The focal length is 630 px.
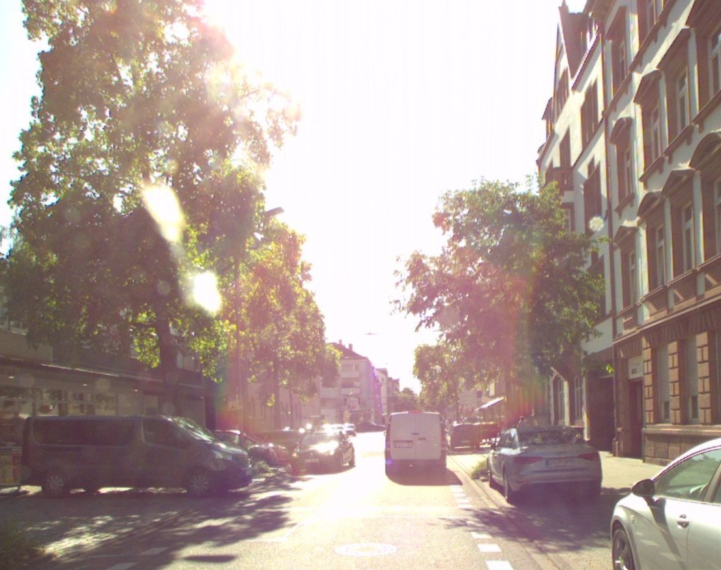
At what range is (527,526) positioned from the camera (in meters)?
8.67

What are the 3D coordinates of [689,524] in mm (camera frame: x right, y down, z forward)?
(2167, 1529, 3859)

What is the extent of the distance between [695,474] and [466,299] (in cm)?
1186

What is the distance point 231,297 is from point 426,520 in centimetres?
1438

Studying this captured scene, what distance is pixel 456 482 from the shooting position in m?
15.4

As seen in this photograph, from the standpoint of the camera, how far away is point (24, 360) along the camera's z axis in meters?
19.6

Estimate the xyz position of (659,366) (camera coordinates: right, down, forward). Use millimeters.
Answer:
(8945, 2413, 18533)

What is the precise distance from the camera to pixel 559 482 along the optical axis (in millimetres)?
10822

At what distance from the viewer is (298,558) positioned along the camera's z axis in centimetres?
678

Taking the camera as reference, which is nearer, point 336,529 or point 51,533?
point 336,529

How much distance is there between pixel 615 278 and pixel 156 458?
1684 centimetres

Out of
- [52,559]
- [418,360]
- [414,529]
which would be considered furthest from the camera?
[418,360]

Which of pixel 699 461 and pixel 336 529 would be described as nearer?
pixel 699 461

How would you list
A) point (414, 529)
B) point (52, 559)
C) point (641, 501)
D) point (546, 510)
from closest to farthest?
point (641, 501) < point (52, 559) < point (414, 529) < point (546, 510)

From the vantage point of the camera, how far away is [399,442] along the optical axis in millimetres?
17736

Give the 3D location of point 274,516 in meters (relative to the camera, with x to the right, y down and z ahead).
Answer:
(-1.51, 3.96, 10.51)

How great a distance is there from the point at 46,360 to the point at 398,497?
13903 mm

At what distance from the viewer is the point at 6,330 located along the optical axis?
2235 cm

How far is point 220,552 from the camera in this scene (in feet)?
24.6

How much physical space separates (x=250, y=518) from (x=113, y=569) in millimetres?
3706

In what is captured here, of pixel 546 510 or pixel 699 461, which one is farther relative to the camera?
pixel 546 510

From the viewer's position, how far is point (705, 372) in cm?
1520

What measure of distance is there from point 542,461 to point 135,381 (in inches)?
802
